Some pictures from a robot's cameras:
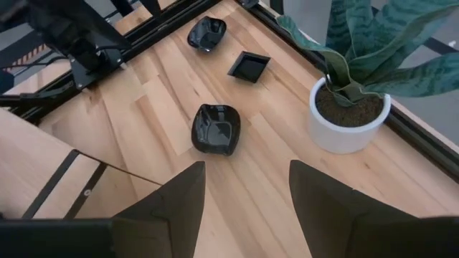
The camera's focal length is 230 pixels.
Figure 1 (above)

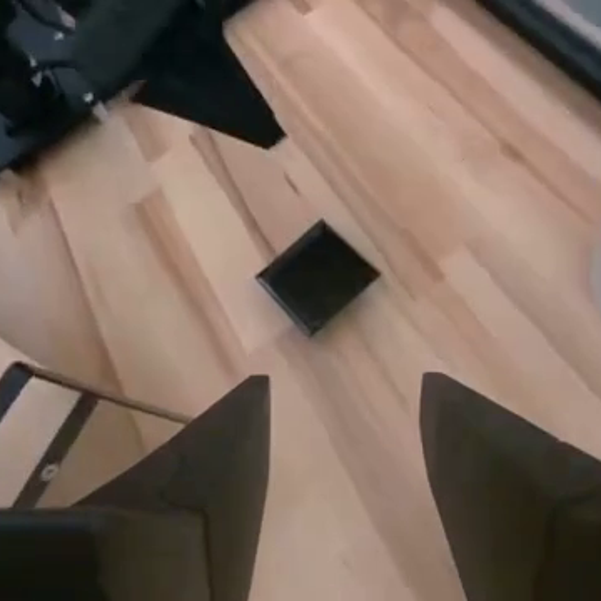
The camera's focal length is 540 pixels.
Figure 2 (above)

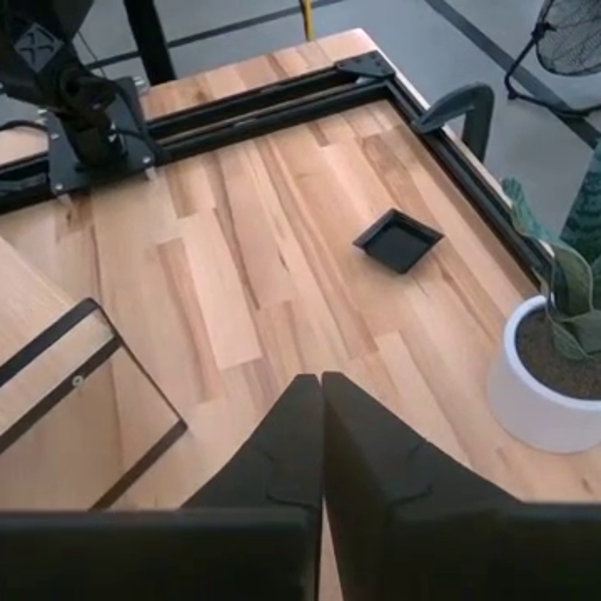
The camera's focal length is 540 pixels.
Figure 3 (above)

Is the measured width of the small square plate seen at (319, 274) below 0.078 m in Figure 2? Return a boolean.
True
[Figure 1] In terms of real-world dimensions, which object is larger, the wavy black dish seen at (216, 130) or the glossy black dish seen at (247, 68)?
The wavy black dish
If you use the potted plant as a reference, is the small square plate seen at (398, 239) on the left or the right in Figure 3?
Left
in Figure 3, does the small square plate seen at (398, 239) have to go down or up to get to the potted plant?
Down
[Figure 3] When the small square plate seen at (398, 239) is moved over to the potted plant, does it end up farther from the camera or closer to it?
Closer
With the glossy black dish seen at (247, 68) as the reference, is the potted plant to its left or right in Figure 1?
Right
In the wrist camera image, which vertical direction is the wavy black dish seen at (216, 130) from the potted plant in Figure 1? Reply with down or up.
Down
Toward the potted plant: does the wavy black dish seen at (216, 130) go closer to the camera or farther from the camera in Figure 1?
Closer
